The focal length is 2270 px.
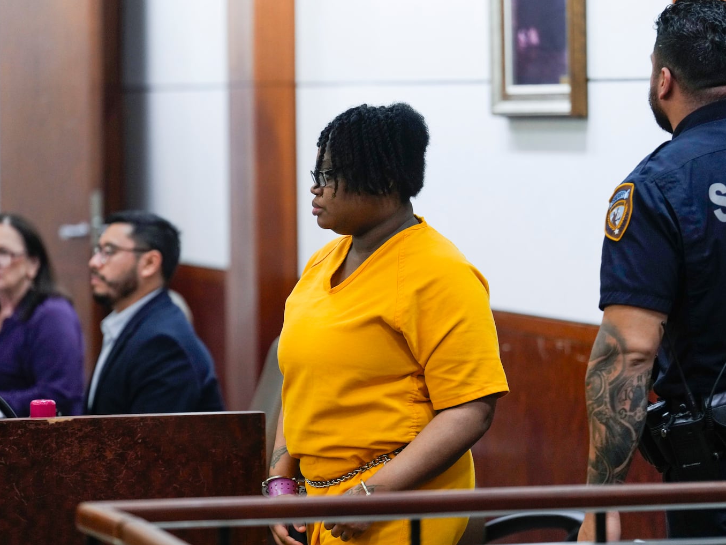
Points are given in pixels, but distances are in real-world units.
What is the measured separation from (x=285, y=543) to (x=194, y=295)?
21.0 ft

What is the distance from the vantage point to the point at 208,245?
10094 millimetres

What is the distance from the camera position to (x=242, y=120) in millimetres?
8915

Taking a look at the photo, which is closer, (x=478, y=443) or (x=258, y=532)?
(x=258, y=532)

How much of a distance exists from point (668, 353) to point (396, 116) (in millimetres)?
626

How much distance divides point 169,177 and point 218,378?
116 cm

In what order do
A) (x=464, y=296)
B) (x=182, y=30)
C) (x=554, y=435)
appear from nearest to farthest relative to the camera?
1. (x=464, y=296)
2. (x=554, y=435)
3. (x=182, y=30)

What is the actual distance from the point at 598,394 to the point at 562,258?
7.60 feet

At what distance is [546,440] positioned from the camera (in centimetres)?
618

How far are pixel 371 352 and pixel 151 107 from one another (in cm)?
735

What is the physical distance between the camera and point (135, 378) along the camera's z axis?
6.15 m

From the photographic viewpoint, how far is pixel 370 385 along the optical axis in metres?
3.78

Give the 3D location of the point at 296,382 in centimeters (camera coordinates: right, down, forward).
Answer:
(-11, 19, 388)

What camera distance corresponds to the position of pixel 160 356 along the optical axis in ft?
20.2

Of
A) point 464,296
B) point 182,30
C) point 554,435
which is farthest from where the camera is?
point 182,30

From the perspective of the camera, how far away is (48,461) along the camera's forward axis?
3.97m

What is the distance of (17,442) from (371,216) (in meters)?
0.73

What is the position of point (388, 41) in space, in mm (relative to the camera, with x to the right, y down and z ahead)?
(86, -776, 7634)

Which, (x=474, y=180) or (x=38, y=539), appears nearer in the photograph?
(x=38, y=539)

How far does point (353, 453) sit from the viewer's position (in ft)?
12.5

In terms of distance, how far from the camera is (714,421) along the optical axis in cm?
374

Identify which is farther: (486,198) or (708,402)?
(486,198)

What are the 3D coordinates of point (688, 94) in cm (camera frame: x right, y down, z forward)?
(56, -31, 390)
